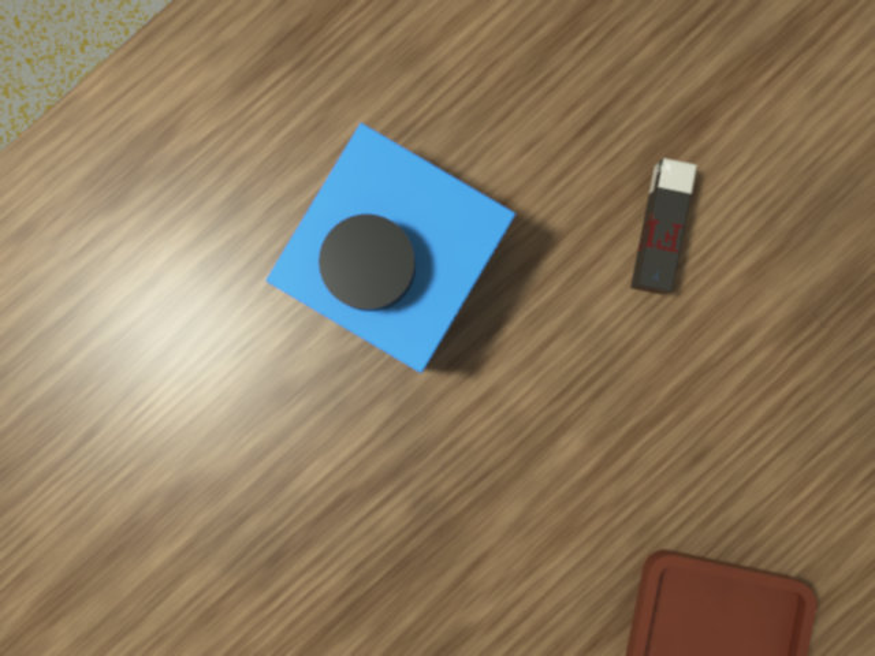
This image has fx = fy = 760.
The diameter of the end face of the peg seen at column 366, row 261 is 4 centimeters.
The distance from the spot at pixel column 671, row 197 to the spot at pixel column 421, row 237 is 13 centimeters.
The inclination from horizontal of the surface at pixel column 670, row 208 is 0 deg.
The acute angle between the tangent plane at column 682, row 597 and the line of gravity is 90 deg.
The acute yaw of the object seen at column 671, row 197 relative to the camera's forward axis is 11 deg.
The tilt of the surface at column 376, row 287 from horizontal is 0 deg.
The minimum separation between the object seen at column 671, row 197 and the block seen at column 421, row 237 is 7 centimeters.
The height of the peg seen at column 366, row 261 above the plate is 2 centimeters.
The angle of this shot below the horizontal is 88 deg.
